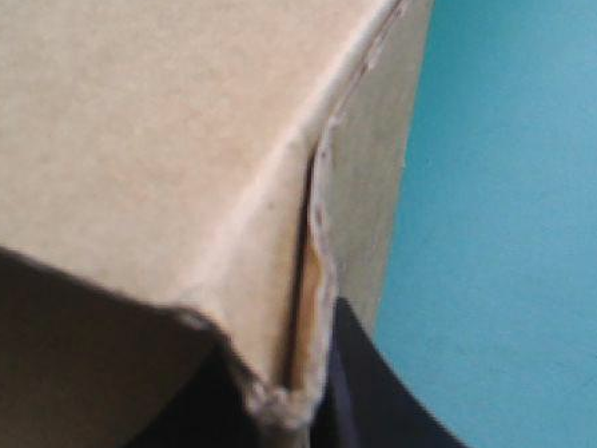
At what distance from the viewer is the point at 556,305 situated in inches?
10.98

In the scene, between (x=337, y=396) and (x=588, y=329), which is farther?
(x=588, y=329)

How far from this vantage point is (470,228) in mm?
301

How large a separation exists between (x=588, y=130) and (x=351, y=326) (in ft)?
0.880

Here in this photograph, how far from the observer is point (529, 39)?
0.370 m

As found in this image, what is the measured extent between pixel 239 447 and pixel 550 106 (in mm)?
311

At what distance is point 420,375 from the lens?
0.262 metres

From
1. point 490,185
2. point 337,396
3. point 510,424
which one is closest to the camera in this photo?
point 337,396

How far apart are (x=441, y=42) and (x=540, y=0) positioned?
7.0cm

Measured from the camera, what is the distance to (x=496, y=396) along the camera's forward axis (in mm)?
257

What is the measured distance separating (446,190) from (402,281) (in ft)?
0.178

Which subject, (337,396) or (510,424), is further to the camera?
(510,424)

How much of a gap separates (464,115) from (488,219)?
6.6 cm

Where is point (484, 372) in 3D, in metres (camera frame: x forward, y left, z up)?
(0.262, -0.071, -0.057)

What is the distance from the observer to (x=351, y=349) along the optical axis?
0.099 meters

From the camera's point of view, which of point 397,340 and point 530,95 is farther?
point 530,95

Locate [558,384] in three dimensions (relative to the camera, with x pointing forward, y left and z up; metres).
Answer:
(0.261, -0.099, -0.060)

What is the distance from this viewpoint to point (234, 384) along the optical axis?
8.8cm

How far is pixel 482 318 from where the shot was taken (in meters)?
0.275

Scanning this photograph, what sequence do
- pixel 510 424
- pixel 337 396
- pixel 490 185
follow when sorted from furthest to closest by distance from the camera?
pixel 490 185, pixel 510 424, pixel 337 396

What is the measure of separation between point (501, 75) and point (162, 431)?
32.1 cm

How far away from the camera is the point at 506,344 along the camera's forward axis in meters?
0.269

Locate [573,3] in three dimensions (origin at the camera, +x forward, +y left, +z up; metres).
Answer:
(0.384, -0.161, 0.129)
